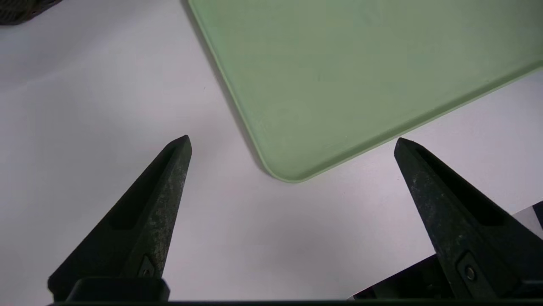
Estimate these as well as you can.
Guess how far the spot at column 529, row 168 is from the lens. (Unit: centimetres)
30.3 cm
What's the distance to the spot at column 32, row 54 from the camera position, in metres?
0.263 m
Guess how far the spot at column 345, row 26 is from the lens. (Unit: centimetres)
27.9 cm
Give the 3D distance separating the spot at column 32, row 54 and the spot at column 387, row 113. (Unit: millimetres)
359 mm
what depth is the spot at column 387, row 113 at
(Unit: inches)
11.3 in
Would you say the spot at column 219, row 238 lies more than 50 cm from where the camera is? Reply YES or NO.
NO
